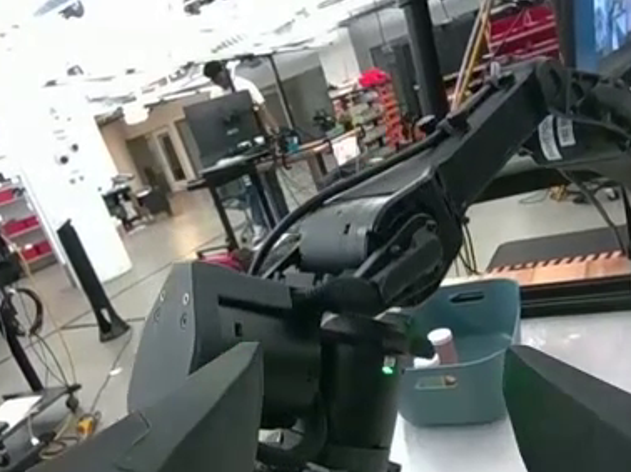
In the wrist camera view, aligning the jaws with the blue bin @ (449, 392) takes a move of 4 inches right and 9 inches down.
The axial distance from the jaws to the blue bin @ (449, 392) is 14 inches.
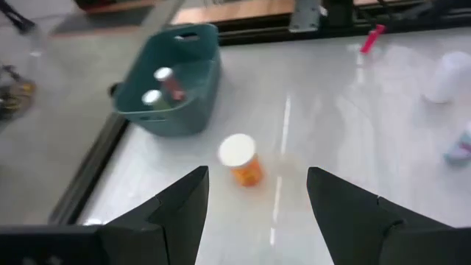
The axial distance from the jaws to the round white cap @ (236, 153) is 6 inches.
